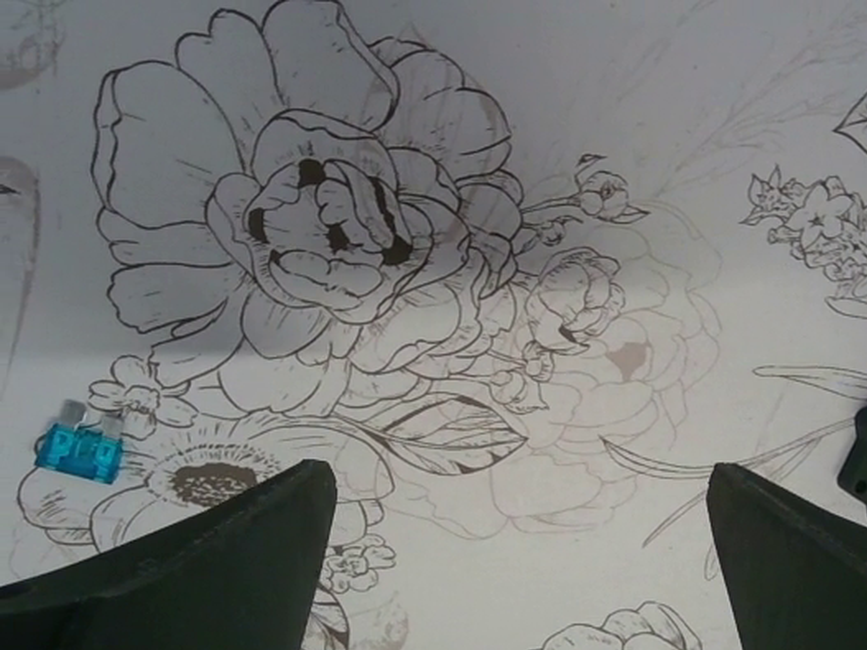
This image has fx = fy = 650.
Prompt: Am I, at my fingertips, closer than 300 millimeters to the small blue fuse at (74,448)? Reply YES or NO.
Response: YES.

